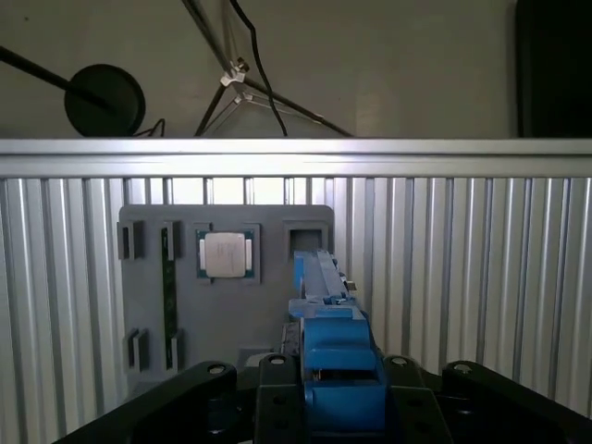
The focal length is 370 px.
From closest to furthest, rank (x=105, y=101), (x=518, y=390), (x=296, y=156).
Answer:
1. (x=518, y=390)
2. (x=296, y=156)
3. (x=105, y=101)

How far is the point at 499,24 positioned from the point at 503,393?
4.632 feet

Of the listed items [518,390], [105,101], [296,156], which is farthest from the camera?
[105,101]

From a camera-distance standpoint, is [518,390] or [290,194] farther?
[290,194]

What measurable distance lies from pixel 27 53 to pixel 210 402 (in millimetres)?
1461

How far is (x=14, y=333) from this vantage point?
1.203 ft

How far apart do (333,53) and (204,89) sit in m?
0.425

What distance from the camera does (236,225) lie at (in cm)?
35.2

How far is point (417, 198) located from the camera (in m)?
0.364

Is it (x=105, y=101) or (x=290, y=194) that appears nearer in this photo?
(x=290, y=194)

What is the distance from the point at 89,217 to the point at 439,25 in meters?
1.225

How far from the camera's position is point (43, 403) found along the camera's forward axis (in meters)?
0.373

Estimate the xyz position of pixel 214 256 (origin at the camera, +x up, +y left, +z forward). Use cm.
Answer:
(-2.8, 7.6, 34.3)

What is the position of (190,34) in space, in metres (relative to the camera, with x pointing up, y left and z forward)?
(0.609, 0.333, 1.150)

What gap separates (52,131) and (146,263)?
1.102m

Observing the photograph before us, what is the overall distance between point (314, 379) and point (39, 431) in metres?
0.417

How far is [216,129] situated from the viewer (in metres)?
1.137

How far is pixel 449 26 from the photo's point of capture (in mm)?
1164

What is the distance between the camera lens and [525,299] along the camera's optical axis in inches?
14.81

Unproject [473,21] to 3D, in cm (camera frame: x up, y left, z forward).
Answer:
(66.1, -57.2, 116.5)

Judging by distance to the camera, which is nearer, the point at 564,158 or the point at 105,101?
the point at 564,158

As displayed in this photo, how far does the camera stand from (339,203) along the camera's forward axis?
362 millimetres

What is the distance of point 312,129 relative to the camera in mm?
1151
